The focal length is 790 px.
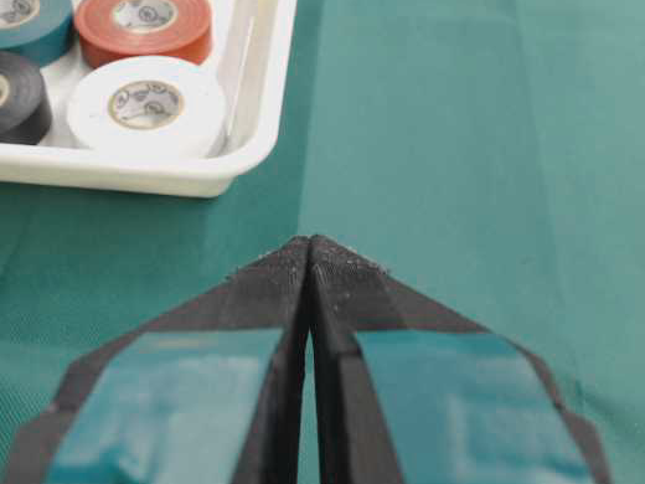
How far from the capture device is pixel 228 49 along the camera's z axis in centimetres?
40.4

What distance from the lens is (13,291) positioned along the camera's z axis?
0.294 metres

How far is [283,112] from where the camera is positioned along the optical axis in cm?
37.4

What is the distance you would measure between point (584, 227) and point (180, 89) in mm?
182

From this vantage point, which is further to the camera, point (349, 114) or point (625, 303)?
point (349, 114)

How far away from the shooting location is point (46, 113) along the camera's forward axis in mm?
338

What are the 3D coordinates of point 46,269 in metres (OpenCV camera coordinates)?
(-0.107, 0.011, 0.302)

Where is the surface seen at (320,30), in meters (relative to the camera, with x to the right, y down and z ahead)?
(-0.001, -0.114, 0.424)

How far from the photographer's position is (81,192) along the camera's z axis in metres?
0.330

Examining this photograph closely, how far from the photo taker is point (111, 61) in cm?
36.3

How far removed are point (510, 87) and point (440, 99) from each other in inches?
1.51

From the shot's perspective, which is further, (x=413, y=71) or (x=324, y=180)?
(x=413, y=71)

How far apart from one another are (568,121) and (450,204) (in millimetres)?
89

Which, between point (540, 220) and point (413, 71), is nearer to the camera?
point (540, 220)

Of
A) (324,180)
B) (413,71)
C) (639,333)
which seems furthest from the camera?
(413,71)

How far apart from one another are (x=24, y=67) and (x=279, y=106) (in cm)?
11.7

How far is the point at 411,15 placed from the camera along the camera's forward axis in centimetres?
43.9

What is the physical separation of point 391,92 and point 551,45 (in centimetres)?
10.2

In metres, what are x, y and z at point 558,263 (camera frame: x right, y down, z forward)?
(0.095, 0.009, 0.322)

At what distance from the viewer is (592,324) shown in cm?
30.3

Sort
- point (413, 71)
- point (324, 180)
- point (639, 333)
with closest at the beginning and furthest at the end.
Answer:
point (639, 333)
point (324, 180)
point (413, 71)

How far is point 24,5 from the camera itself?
378 millimetres

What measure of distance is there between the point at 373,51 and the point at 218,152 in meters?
0.117
